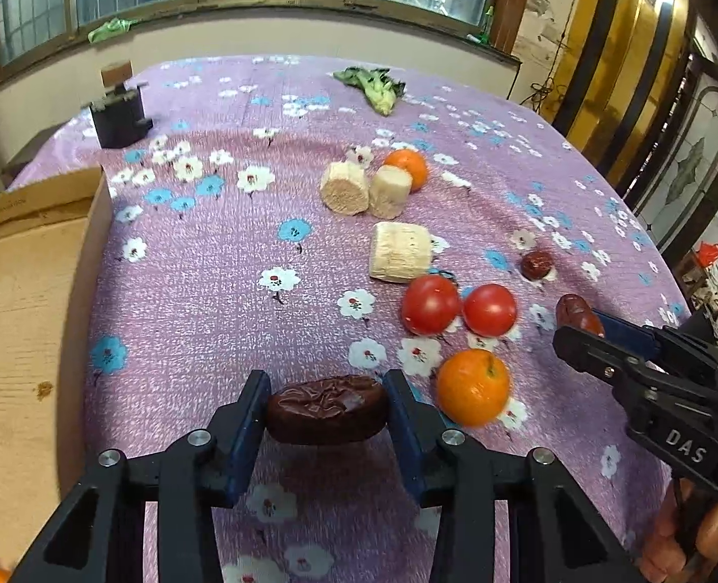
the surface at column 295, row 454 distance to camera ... 11.4 cm
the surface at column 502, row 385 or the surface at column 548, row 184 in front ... the surface at column 502, row 385
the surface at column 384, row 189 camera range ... 19.3 cm
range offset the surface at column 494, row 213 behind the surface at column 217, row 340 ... 9.0 cm
